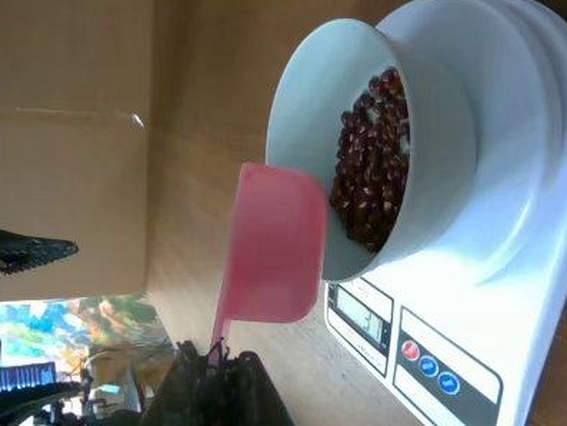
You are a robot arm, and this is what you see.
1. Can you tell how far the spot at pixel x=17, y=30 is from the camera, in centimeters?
81.9 centimeters, roughly.
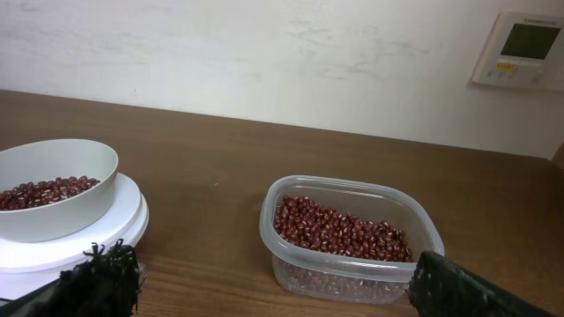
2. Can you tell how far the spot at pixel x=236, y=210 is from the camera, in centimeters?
37.3 centimeters, roughly.
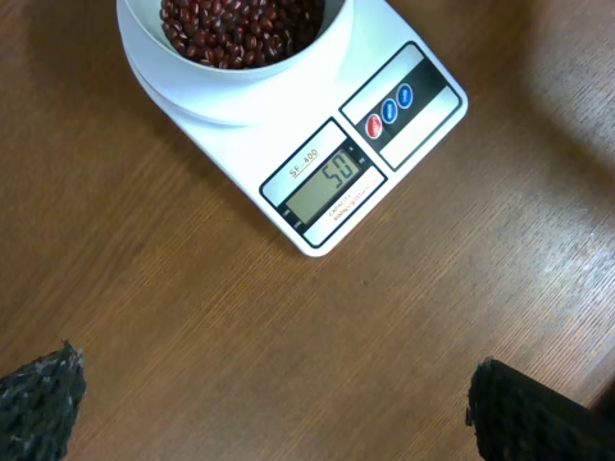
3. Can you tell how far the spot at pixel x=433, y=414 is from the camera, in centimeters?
29.7 centimeters, roughly.
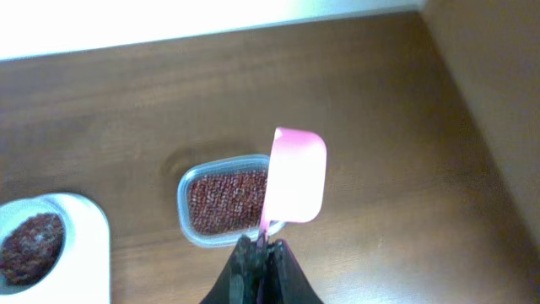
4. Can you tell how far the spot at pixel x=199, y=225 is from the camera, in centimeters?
40.2 centimeters, roughly.
